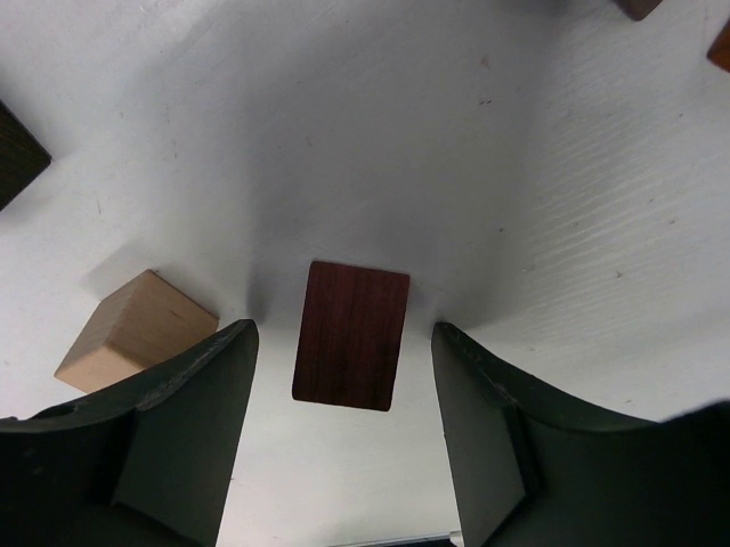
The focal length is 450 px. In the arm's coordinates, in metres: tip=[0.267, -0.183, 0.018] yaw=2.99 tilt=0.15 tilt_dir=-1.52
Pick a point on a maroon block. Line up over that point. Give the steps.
Maroon block: at (354, 318)
Where the gripper would land: (344, 331)
Error right in the image ≈ 0.004 m
Error up in the image ≈ 0.019 m
Image right, in the arm's axes = (cos(yaw), sin(yaw)) = (cos(2.99), sin(2.99)) = (-0.989, 0.151)
Image up, in the arm's axes = (-sin(yaw), cos(yaw)) = (-0.151, -0.989)
Move = error right × image right + error up × image up = 0.004 × (-0.989, 0.151) + 0.019 × (-0.151, -0.989) = (-0.007, -0.018) m
Goal = tip + move = (0.267, -0.183) + (-0.007, -0.018) = (0.260, -0.201) m
Length of the move = √((-0.007)² + (-0.018)²) = 0.019 m
Lined up already (within 0.02 m)? 0.019 < 0.02, so yes
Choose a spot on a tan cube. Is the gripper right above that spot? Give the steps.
Tan cube: at (148, 321)
Where the gripper would land: (344, 331)
Error right in the image ≈ -0.057 m
Error up in the image ≈ 0.017 m
Image right, in the arm's axes = (cos(yaw), sin(yaw)) = (cos(2.99), sin(2.99)) = (-0.989, 0.151)
Image up, in the arm's axes = (-sin(yaw), cos(yaw)) = (-0.151, -0.989)
Move = error right × image right + error up × image up = -0.057 × (-0.989, 0.151) + 0.017 × (-0.151, -0.989) = (0.054, -0.025) m
Goal = tip + move = (0.267, -0.183) + (0.054, -0.025) = (0.321, -0.208) m
Length of the move = √(0.054² + (-0.025)²) = 0.060 m
Lined up (within 0.02 m)? 0.060 ≥ 0.02, so no
